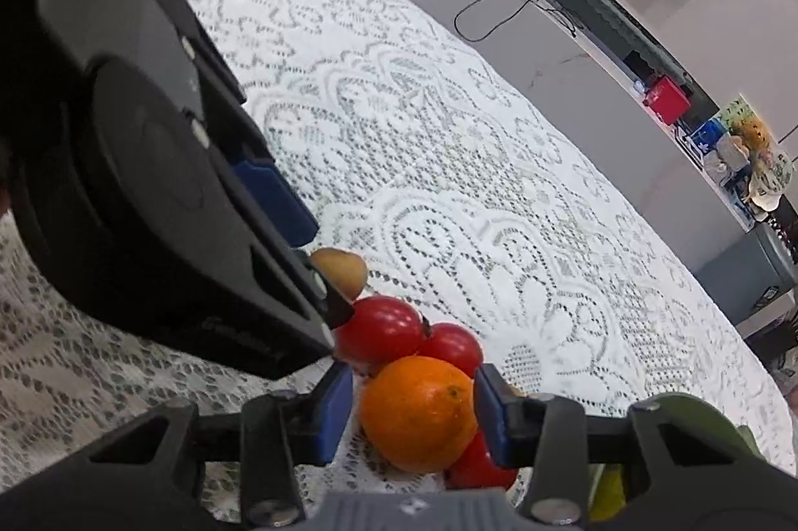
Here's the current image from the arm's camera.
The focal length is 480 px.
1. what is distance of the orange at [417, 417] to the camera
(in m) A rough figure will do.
It's 0.16 m away.
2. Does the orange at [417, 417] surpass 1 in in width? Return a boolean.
true
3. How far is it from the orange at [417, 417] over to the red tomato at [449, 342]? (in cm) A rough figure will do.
Roughly 5 cm.
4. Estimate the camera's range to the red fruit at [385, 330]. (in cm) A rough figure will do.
19 cm from the camera.
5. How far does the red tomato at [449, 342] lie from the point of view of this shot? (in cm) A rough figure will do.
Around 20 cm.
